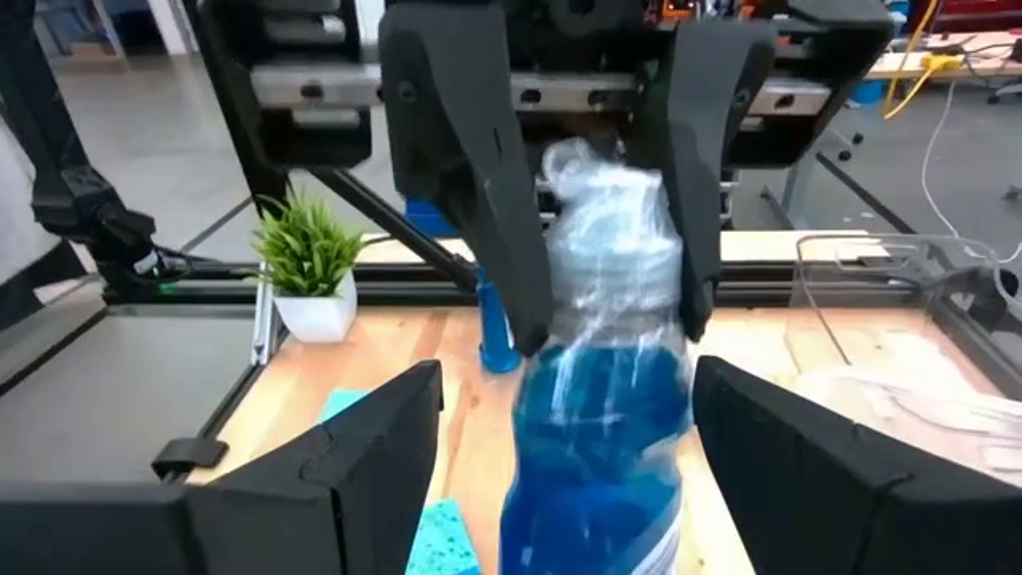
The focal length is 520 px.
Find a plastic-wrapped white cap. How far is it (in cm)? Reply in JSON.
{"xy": [612, 238], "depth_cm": 10.9}
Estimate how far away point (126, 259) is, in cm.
64.6
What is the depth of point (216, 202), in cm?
293.3
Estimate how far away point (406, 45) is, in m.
0.12
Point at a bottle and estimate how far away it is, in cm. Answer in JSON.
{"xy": [601, 417], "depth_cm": 10.1}
